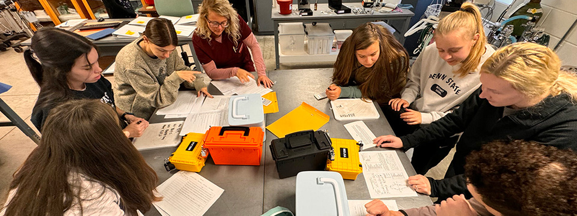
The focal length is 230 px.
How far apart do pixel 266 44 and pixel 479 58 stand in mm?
3139

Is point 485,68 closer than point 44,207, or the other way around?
point 44,207

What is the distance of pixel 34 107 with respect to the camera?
3.13 ft

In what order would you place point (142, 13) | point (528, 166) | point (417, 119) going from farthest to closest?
point (142, 13) → point (417, 119) → point (528, 166)

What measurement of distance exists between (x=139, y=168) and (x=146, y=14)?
3.16 metres

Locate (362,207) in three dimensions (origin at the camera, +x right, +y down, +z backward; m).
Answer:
(0.27, 0.37, -0.85)

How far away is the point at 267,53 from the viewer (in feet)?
11.8

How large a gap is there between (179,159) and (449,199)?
966 mm

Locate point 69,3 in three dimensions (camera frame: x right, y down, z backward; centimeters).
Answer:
(-374, -178, -387)

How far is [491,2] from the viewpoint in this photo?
2521mm

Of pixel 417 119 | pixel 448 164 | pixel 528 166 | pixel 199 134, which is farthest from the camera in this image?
pixel 448 164

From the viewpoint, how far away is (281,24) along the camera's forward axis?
2.98 metres

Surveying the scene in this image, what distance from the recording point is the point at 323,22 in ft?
9.39

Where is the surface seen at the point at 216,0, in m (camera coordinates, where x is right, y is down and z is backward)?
(-0.48, -0.72, -1.52)

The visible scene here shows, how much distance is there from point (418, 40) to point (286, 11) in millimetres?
1722

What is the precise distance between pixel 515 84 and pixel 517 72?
43 millimetres

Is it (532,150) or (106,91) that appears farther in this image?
(106,91)

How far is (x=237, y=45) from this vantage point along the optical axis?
5.99 ft

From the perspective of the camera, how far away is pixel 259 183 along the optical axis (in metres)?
0.94

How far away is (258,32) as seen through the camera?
4145mm

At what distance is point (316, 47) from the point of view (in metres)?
2.80

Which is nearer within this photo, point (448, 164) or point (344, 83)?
point (344, 83)

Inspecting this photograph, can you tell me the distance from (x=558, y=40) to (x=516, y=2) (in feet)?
1.83
